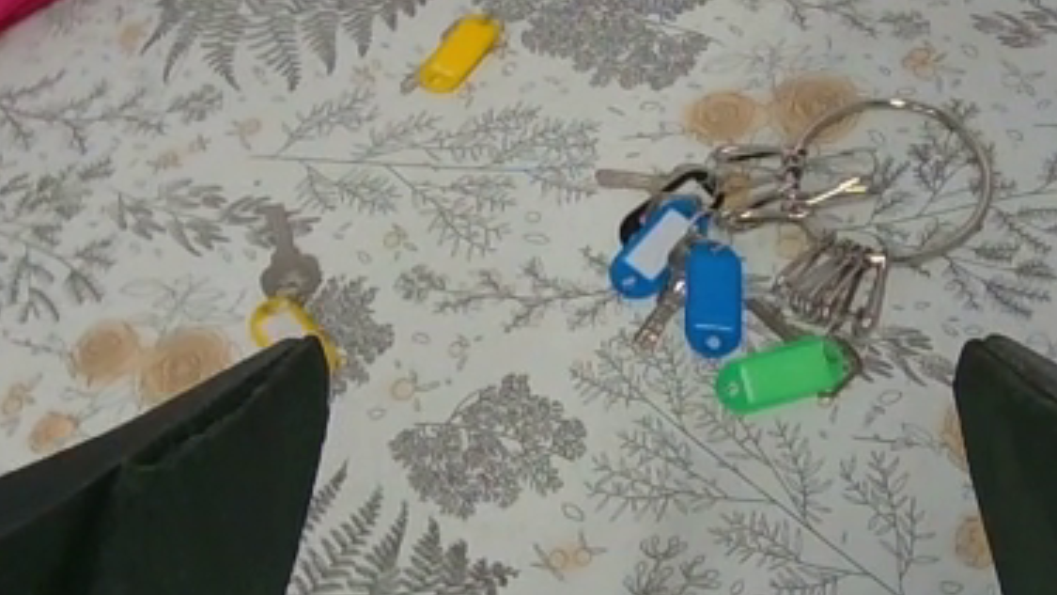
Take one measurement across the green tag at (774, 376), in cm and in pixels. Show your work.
Physical size ≈ 5.0 cm
Opposite edges: (716, 391), (847, 358)
Size in the image = √((847 − 716)² + (391 − 358)²) = 135 px
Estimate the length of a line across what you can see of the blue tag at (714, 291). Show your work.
Physical size ≈ 4.6 cm
Opposite edges: (714, 243), (714, 356)
Size in the image = 356 − 243 = 113 px
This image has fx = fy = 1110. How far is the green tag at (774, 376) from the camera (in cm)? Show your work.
Depth = focal length × physical size / size in the image = 1110 × 5.0 / 135 = 41.1 cm
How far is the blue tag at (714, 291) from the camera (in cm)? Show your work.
Depth = focal length × physical size / size in the image = 1110 × 4.6 / 113 = 45.2 cm
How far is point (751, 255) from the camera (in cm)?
44.7
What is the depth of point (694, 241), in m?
0.449
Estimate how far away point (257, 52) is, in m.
0.552
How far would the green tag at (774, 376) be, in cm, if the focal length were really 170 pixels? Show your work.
Depth = focal length × physical size / size in the image = 170 × 5.0 / 135 = 6.3 cm
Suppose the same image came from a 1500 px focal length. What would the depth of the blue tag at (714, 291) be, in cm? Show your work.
Depth = focal length × physical size / size in the image = 1500 × 4.6 / 113 = 61.1 cm
